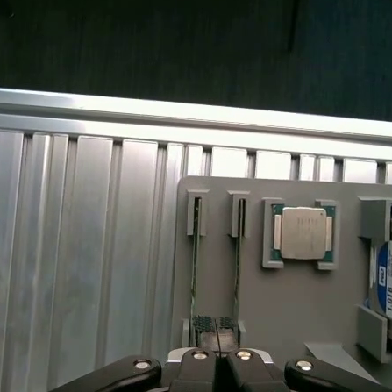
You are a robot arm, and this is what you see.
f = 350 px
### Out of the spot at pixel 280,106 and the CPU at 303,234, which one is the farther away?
the spot at pixel 280,106

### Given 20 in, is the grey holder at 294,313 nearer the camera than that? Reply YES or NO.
YES

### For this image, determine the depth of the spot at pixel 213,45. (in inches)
45.6 in

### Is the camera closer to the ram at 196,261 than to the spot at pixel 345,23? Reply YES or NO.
YES

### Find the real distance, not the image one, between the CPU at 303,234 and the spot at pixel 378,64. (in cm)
116.4 cm

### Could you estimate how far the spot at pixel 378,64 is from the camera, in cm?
118.9 cm

